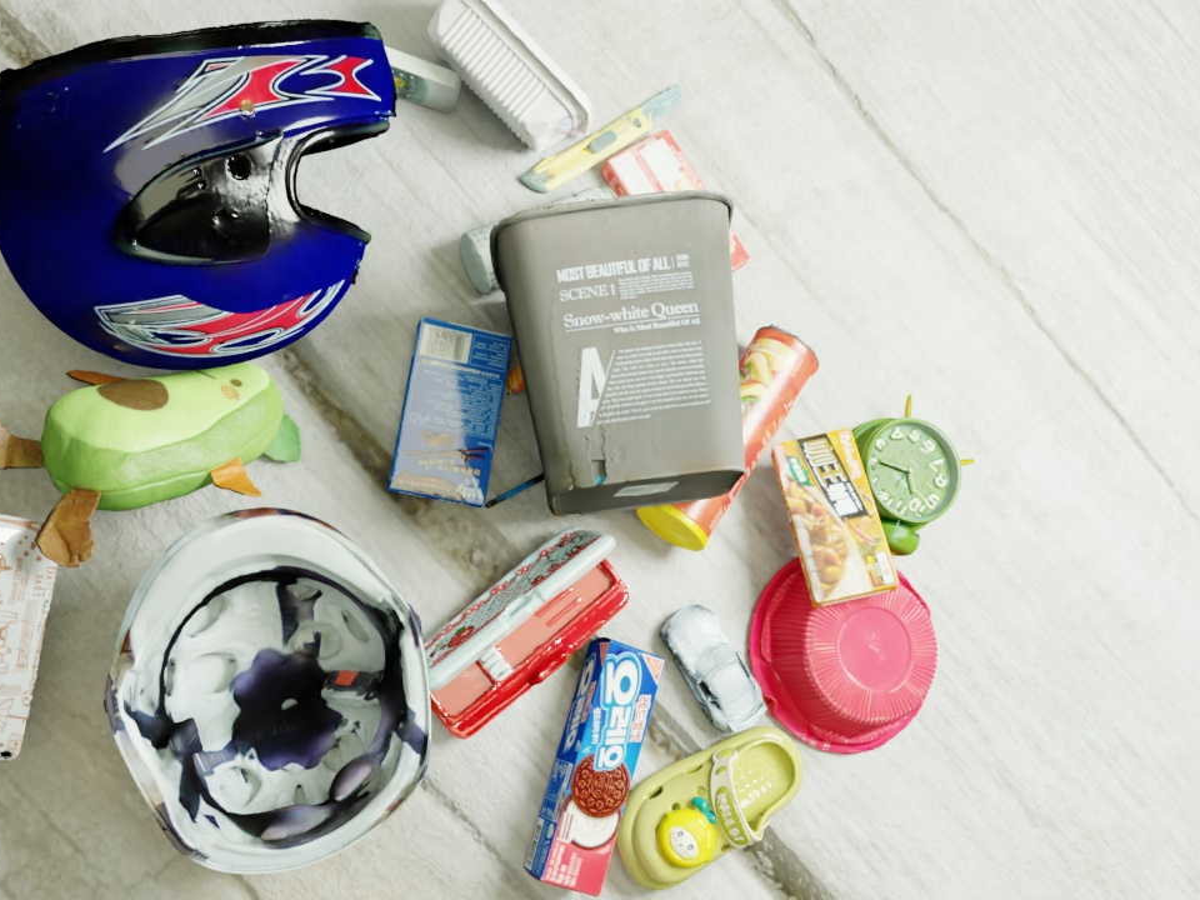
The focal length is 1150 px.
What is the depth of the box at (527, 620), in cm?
96.0
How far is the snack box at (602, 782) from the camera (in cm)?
97.8
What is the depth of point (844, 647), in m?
1.021
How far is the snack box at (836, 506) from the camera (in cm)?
103.1
